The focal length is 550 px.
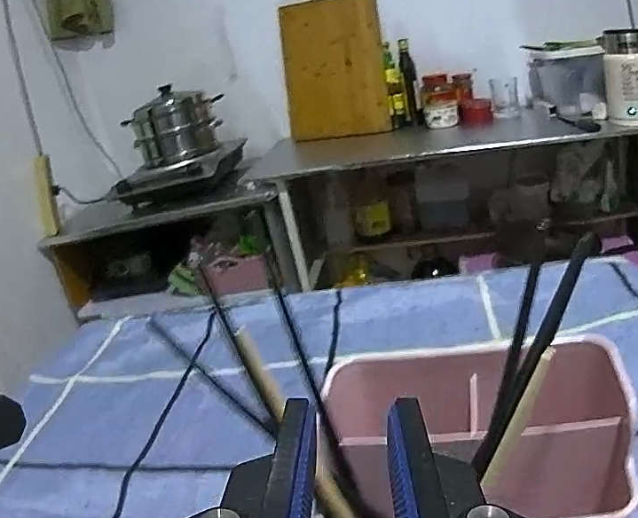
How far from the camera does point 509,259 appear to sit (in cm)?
145.0

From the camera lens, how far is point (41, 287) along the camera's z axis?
56.26 inches

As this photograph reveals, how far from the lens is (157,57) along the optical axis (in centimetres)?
168.7

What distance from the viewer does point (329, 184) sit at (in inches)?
63.01

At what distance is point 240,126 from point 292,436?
1.724 meters

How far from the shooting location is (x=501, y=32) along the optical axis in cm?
149.3

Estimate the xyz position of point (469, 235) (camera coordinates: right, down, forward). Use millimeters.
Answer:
(441, -71, 1561)

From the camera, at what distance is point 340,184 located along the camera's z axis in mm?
1608

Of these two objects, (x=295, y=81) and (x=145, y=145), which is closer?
(x=145, y=145)

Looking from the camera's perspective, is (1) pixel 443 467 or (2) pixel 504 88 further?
(2) pixel 504 88

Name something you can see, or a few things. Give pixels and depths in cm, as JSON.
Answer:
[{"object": "pink holder", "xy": [602, 457], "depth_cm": 22.5}, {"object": "blue checked cloth", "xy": [138, 395], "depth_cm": 55.4}]

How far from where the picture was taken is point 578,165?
1435 mm

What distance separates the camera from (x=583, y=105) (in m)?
1.312

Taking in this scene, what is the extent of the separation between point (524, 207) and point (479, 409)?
1387mm

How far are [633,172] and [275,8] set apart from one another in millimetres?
1226

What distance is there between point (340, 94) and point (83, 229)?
0.844 metres

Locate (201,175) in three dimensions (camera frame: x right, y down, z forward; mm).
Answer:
(-296, -212, 1349)

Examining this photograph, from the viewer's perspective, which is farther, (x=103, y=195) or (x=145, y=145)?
(x=103, y=195)
